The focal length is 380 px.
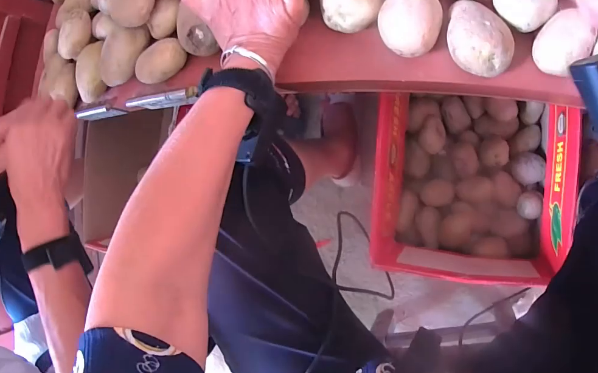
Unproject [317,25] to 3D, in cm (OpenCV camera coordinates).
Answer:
(1.0, -15.1, 33.0)

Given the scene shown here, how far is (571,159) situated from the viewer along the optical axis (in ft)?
1.301

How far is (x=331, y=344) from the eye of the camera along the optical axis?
1.207 feet

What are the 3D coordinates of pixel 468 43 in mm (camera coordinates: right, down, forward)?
(121, -113, 248)

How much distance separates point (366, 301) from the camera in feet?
2.422

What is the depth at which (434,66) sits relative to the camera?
296mm

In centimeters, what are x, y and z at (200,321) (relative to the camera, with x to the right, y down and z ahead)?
(-6.3, 7.9, 21.4)

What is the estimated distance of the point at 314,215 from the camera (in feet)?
2.530

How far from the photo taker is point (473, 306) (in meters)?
0.654

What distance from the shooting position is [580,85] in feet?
0.667

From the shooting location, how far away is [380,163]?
19.17 inches

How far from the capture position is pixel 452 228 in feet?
1.900
